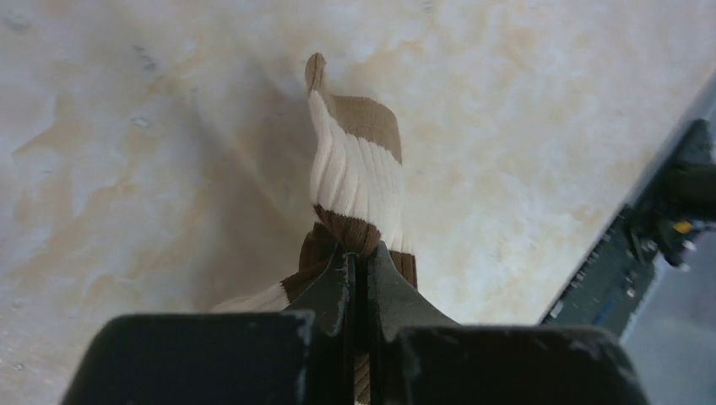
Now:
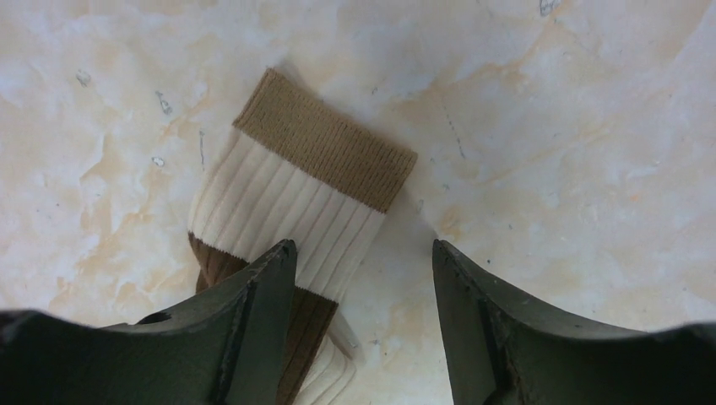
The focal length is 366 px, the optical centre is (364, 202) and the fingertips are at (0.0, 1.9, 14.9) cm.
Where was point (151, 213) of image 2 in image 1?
[134, 183]
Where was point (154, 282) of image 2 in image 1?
[142, 264]
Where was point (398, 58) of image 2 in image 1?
[354, 32]
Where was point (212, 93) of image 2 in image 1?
[203, 50]
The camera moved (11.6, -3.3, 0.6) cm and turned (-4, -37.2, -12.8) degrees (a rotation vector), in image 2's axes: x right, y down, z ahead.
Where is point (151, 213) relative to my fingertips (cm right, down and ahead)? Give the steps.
Same point in image 1: (134, 183)
Lens distortion: small
Without the rotation = (134, 183) rotated by (4, 37.2, 12.8) degrees = (405, 143)
Shift in x = 405 − 151 = 254 px
Pixels from centre = 405 − 364 = 41 px
Depth = (focal length × move right − pixels from centre × move ahead) ÷ shift = (366 × 11.6 − 41 × 0.6) ÷ 254 = (4245.6 − 24.6) ÷ 254 = 4221 ÷ 254 = 16.6 cm
Right of the camera = (x − centre x) × depth ÷ focal length = (151 − 364) × 16.6 ÷ 366 = -9.7 cm
Down from the camera = (y − centre y) × depth ÷ focal length = (213 − 202) × 16.6 ÷ 366 = 0.5 cm
From the fingertips = (right, down, depth) − fingertips = (-9.7, 0.5, 16.6) − (0.0, 1.9, 14.9) = (-9.7, -1.4, 1.7) cm
Between the fingers? no
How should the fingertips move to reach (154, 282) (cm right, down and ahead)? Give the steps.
Same point in image 1: (142, 264)
Lens distortion: small
Without the rotation = (142, 264) rotated by (4, 37.2, 12.8) degrees = (397, 212)
Shift in x = 397 − 154 = 243 px
Pixels from centre = 397 − 364 = 33 px
Depth = (focal length × move right − pixels from centre × move ahead) ÷ shift = (366 × 11.6 − 33 × 0.6) ÷ 243 = (4245.6 − 19.8) ÷ 243 = 4225.8 ÷ 243 = 17.4 cm
Right of the camera = (x − centre x) × depth ÷ focal length = (154 − 364) × 17.4 ÷ 366 = -10.0 cm
Down from the camera = (y − centre y) × depth ÷ focal length = (282 − 202) × 17.4 ÷ 366 = 3.8 cm
From the fingertips = (right, down, depth) − fingertips = (-10.0, 3.8, 17.4) − (0.0, 1.9, 14.9) = (-10.0, 1.9, 2.5) cm
Between the fingers? no
